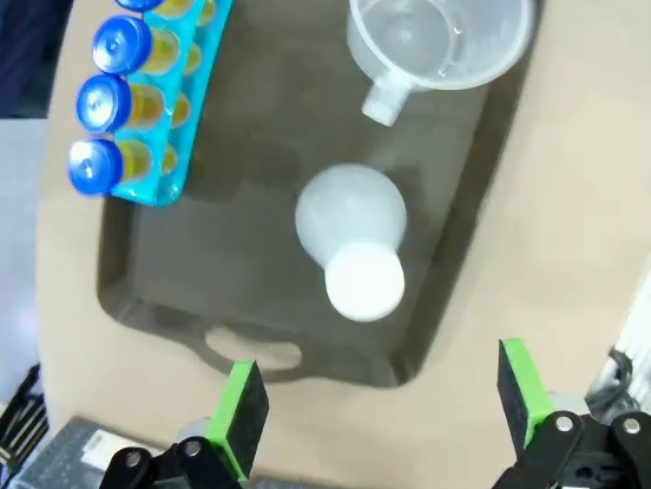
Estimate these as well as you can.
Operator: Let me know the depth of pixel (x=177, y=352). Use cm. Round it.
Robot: 38 centimetres
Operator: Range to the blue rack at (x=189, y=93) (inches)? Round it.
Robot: 11 inches
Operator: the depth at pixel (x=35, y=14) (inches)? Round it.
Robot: 13 inches
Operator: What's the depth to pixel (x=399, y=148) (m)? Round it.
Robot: 0.32 metres
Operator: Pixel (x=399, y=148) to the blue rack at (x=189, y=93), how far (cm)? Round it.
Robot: 16 centimetres
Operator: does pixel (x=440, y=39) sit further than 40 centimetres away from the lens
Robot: no
